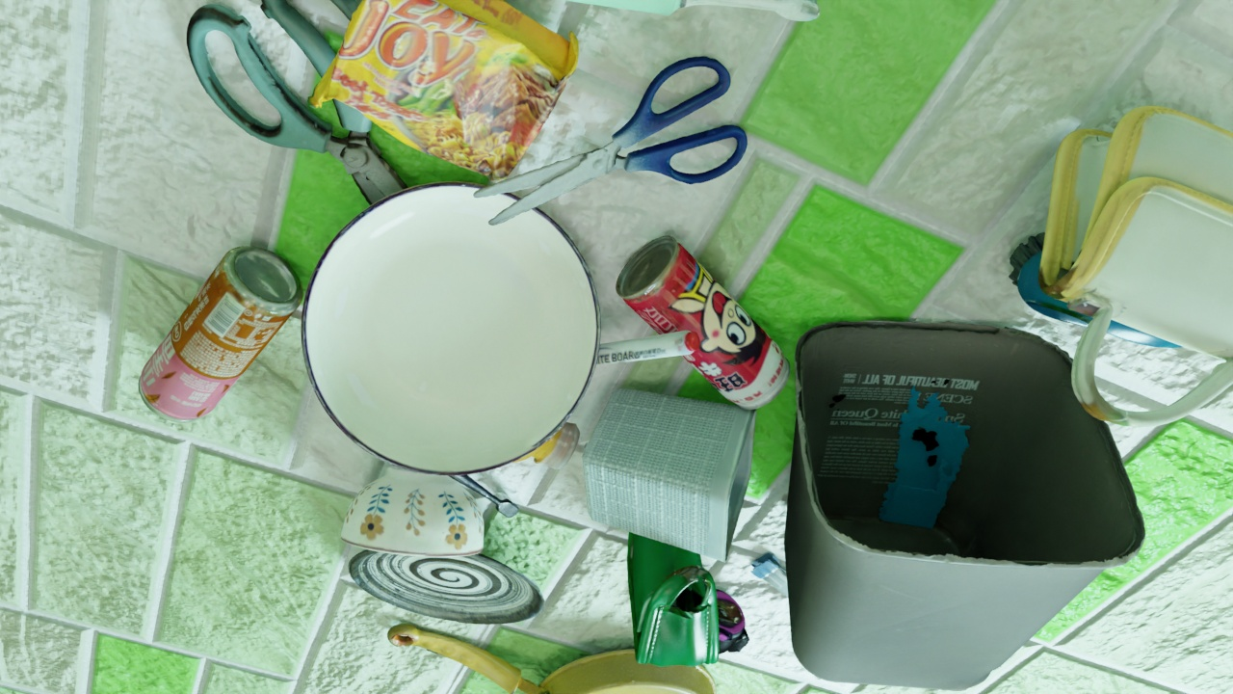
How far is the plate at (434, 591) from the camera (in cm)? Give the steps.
Edges: (356, 584), (538, 590)
True size ≈ 16.5 cm
Size in the image = sqrt((538 - 356)^2 + (590 - 584)^2) = 182 px
Focal length ≈ 880 px
Depth = focal length * true size / size in the image = 880 * 16.5 / 182 = 79.8 cm
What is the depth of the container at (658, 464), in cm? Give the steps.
Edges: (585, 444), (746, 490)
True size ≈ 12.5 cm
Size in the image = sqrt((746 - 585)^2 + (490 - 444)^2) = 167 px
Depth = focal length * true size / size in the image = 880 * 12.5 / 167 = 65.9 cm
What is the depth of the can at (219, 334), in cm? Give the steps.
Edges: (279, 256), (155, 411)
True size ≈ 14.2 cm
Size in the image = sqrt((279 - 155)^2 + (411 - 256)^2) = 198 px
Depth = focal length * true size / size in the image = 880 * 14.2 / 198 = 63.1 cm
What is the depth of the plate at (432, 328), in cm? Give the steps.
Edges: (302, 328), (598, 328)
True size ≈ 19.7 cm
Size in the image = 598 - 302 = 296 px
Depth = focal length * true size / size in the image = 880 * 19.7 / 296 = 58.6 cm
